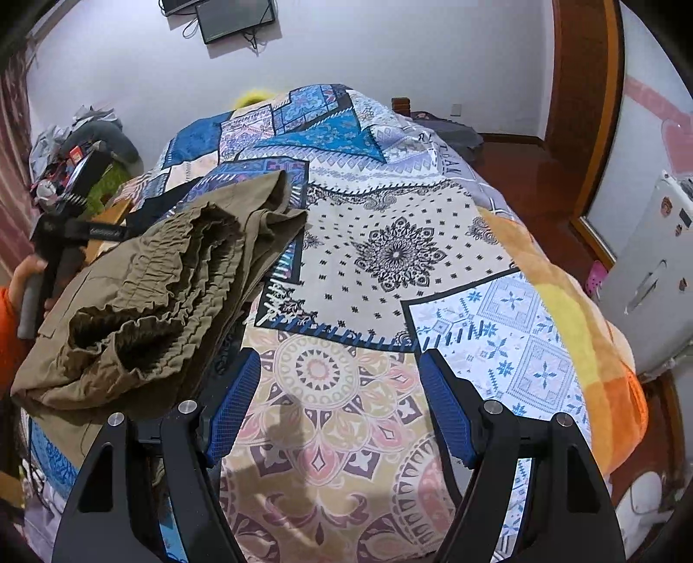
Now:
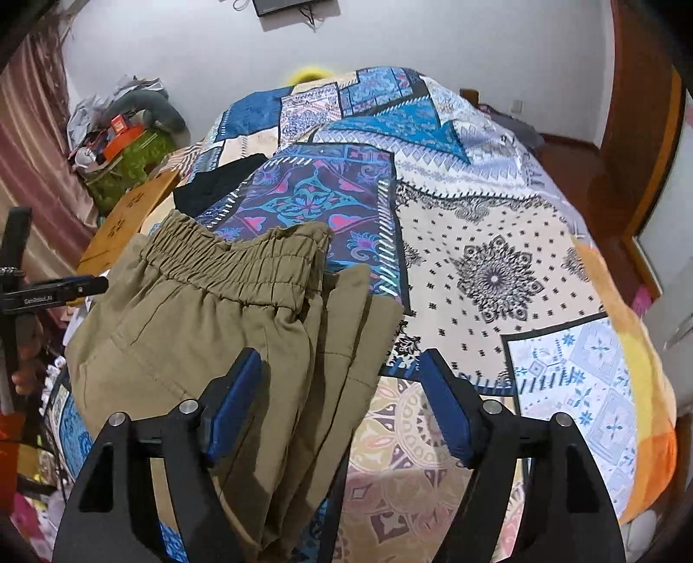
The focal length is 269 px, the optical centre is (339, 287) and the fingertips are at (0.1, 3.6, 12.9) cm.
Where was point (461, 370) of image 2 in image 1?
[350, 328]
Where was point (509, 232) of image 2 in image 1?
[410, 213]
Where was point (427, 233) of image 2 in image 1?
[333, 224]
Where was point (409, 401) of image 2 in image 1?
[288, 349]
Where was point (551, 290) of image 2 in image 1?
[454, 256]
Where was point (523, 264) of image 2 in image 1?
[425, 238]
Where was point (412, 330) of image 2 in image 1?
[298, 295]
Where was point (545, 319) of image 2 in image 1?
[448, 282]
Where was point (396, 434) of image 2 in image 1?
[274, 374]
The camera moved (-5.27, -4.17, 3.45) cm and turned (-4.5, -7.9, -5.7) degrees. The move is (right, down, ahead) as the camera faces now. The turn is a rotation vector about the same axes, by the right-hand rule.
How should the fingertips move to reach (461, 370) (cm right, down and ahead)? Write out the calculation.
Match in image 1: (350, 328)
Lens distortion: too large to triangulate
Depth ≈ 17.1 cm
Right of the camera ≈ 8.8 cm
Down from the camera ≈ 6.0 cm
From the fingertips = (right, down, depth) - fingertips = (8.8, 6.0, 17.1) - (0.1, 3.6, 12.9) = (8.7, 2.4, 4.2) cm
Between the fingers? no
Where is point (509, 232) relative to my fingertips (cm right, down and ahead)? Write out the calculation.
Match in image 1: (410, 213)
Lens distortion: too large to triangulate
Depth ≈ 25.6 cm
Right of the camera ≈ 19.3 cm
Down from the camera ≈ -6.2 cm
From the fingertips = (right, down, depth) - fingertips = (19.3, -6.2, 25.6) - (0.1, 3.6, 12.9) = (19.2, -9.8, 12.7) cm
Between the fingers? no
